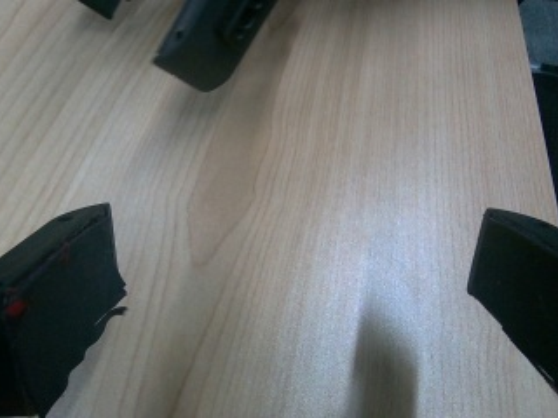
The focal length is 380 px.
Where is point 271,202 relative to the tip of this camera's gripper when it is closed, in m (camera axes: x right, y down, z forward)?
(-0.006, -0.010, 0.026)

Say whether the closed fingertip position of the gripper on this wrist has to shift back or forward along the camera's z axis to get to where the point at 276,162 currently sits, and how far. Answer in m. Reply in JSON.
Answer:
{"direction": "forward", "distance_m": 0.036}

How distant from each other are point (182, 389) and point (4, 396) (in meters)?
0.06

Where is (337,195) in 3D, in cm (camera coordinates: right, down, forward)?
(2.2, -0.5, 14.4)

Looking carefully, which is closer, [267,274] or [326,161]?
[267,274]

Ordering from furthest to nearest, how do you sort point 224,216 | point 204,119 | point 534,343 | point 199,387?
point 204,119
point 224,216
point 199,387
point 534,343

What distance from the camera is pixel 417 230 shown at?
0.14m

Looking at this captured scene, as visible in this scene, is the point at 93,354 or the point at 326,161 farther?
the point at 326,161

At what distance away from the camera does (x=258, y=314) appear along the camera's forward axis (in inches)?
4.70

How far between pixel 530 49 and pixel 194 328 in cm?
135.9

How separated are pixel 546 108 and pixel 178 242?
22.9 centimetres

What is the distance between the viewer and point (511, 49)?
0.651 ft

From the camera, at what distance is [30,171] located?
137 millimetres

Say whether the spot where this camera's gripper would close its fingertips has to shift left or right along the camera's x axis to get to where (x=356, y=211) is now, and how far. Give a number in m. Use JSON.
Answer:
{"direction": "right", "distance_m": 0.025}

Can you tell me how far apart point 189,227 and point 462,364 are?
0.321 feet

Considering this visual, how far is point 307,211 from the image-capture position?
0.459 feet

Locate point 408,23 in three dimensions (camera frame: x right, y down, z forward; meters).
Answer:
(0.068, -0.098, 0.203)

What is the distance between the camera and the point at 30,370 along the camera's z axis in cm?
5.8

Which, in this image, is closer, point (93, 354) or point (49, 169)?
point (93, 354)

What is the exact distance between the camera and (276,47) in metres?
0.18

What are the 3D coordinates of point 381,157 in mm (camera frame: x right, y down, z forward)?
(41, -21, 156)

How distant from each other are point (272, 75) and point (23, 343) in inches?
5.83

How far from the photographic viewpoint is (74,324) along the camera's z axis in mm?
69

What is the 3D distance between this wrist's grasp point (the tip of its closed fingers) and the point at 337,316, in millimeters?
32

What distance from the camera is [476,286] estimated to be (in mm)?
94

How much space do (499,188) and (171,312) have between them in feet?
0.43

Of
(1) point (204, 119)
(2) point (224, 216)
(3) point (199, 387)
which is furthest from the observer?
(1) point (204, 119)
